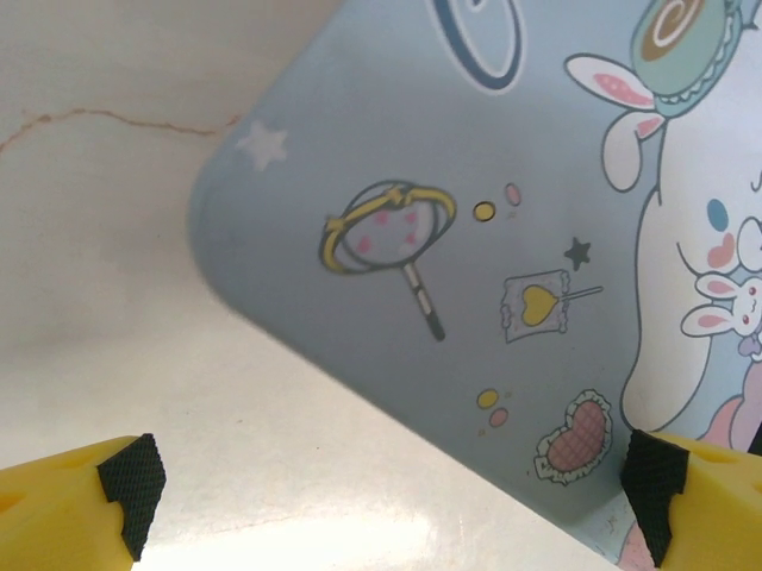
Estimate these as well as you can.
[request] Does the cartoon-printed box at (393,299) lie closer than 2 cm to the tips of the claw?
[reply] no
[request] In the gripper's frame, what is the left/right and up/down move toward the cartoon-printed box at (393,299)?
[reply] right by 0.1 cm and up by 3.1 cm
